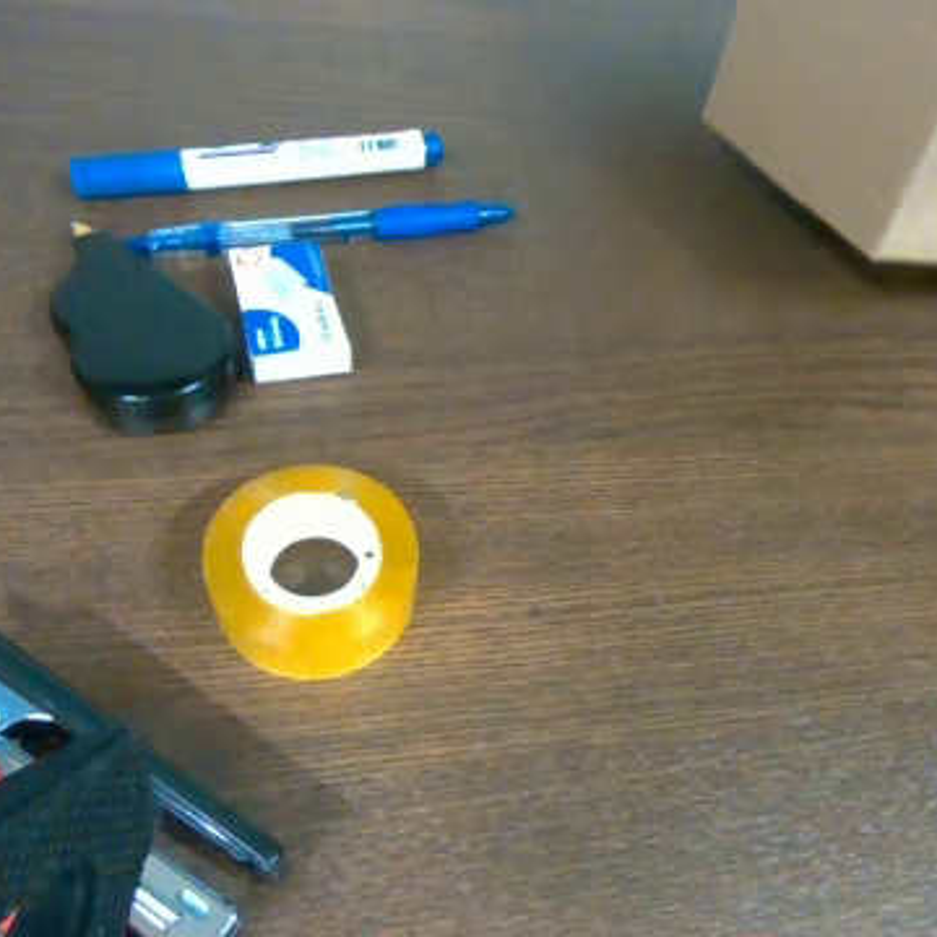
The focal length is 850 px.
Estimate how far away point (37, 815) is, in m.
0.076
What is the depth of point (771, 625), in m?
0.250
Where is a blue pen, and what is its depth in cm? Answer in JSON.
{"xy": [404, 222], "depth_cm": 31.9}
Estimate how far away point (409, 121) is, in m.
0.378
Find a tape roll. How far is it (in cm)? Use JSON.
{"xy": [313, 636], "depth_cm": 20.7}
